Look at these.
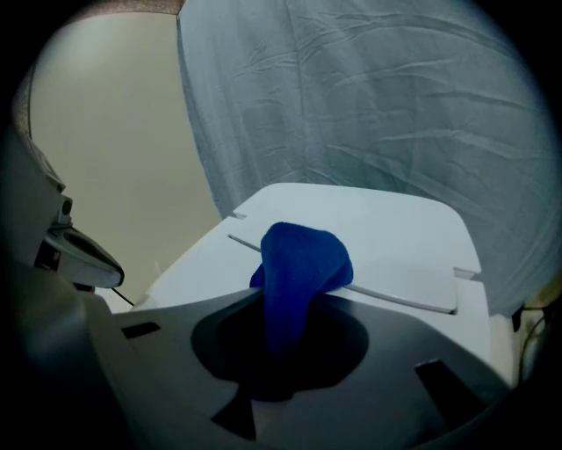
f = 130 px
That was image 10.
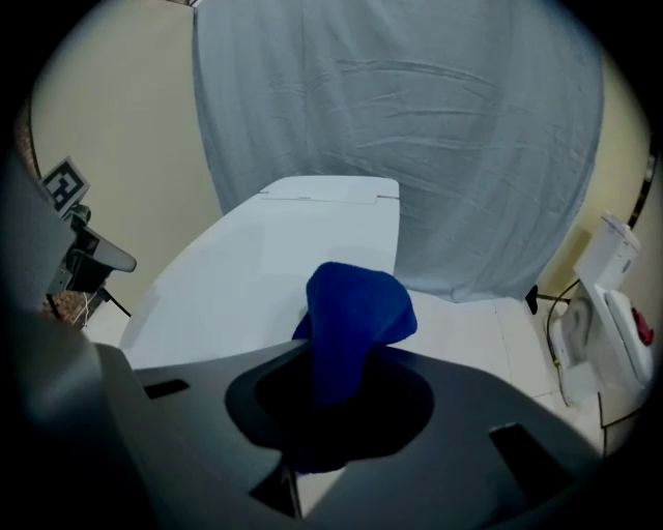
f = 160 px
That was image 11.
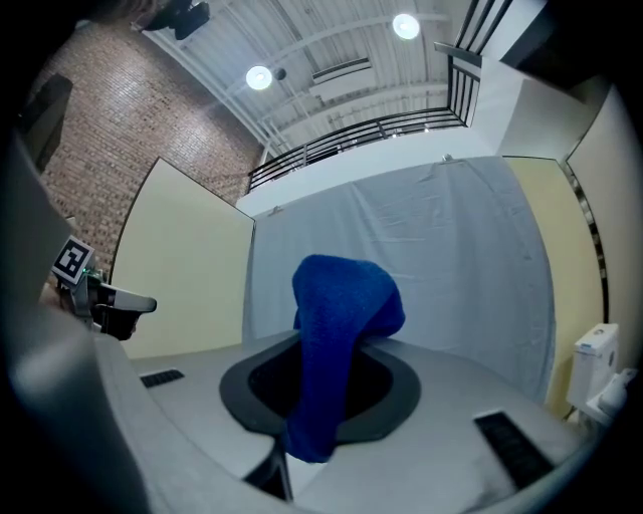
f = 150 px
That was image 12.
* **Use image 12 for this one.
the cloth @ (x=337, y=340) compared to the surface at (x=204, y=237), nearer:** cloth @ (x=337, y=340)
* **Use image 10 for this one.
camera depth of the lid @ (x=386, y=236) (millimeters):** 134
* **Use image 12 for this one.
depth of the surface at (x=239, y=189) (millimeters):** 2501
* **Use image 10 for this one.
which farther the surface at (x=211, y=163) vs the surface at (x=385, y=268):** surface at (x=211, y=163)
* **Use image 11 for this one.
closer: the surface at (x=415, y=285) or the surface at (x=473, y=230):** surface at (x=473, y=230)
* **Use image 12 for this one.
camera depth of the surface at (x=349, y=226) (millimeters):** 853
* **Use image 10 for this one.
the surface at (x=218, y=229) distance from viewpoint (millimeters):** 223
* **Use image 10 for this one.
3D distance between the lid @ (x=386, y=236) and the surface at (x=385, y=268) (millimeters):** 44
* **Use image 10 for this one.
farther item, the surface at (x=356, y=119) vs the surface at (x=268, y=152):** surface at (x=268, y=152)
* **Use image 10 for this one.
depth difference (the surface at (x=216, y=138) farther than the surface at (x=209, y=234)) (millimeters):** 313
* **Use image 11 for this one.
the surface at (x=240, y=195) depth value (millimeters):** 760
